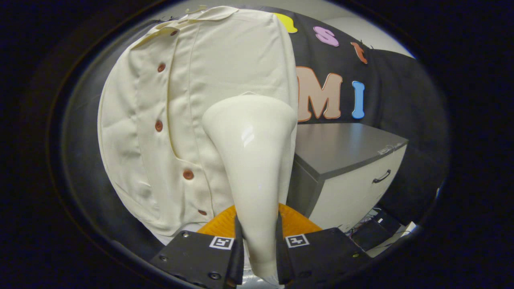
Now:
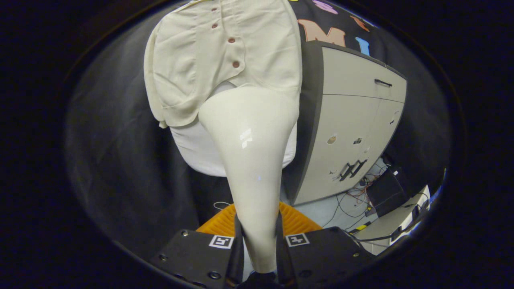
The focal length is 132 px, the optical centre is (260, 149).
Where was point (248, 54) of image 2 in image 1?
[215, 197]
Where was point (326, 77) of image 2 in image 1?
[315, 211]
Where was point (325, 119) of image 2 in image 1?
hidden
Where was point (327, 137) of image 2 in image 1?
hidden
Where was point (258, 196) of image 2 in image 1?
moved
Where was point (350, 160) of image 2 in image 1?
hidden
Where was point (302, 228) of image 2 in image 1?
on the gripper
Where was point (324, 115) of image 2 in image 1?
hidden
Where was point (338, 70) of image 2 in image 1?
[333, 197]
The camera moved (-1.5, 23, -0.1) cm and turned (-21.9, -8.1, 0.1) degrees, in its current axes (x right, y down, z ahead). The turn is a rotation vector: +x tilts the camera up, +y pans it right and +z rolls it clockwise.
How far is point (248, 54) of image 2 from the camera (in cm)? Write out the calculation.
Match in image 1: (215, 197)
Lens distortion: too large to triangulate
Depth by eye ≈ 19.8 cm
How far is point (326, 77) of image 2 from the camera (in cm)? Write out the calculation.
Match in image 1: (315, 211)
Lens distortion: too large to triangulate
Depth by eye ≈ 22.0 cm
